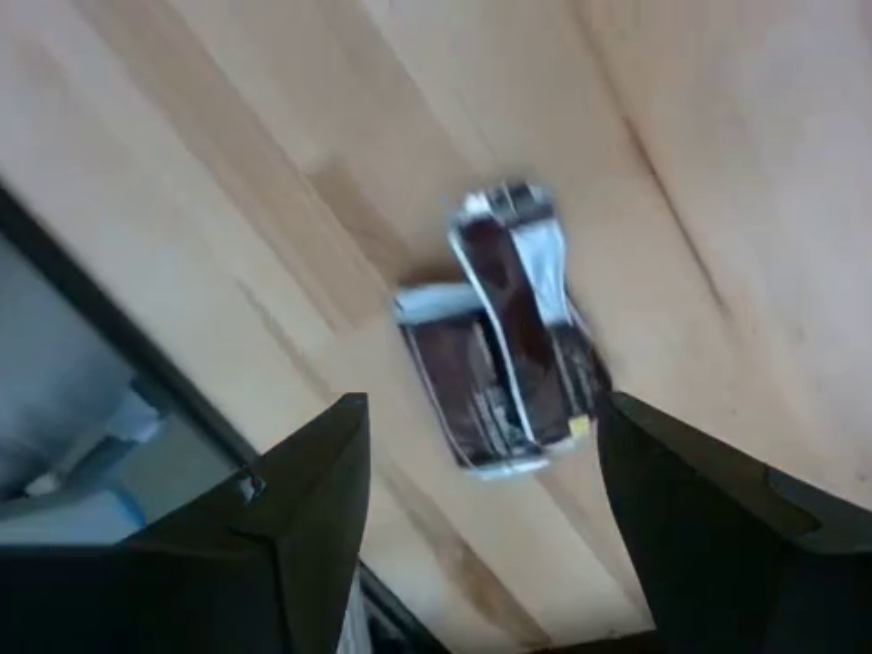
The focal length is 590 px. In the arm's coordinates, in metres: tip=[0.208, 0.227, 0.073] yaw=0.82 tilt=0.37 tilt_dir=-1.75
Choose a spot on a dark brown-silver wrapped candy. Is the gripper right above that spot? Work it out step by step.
Dark brown-silver wrapped candy: at (505, 336)
Where the gripper would land: (558, 276)
Gap right in the picture ≈ -0.012 m
Gap up in the picture ≈ -0.021 m
Picture right, in the arm's axes = (cos(yaw), sin(yaw)) = (cos(0.82), sin(0.82)) = (0.682, 0.731)
Picture up, in the arm's axes = (-sin(yaw), cos(yaw)) = (-0.731, 0.682)
Move = gap right × picture right + gap up × picture up = -0.012 × (0.682, 0.731) + (-0.021) × (-0.731, 0.682) = (0.007, -0.023) m
Target = tip + move = (0.208, 0.227) + (0.007, -0.023) = (0.215, 0.204) m
Distance to move = √(0.007² + (-0.023)²) = 0.024 m
Lined up (within 0.02 m)? 0.024 ≥ 0.02, so no
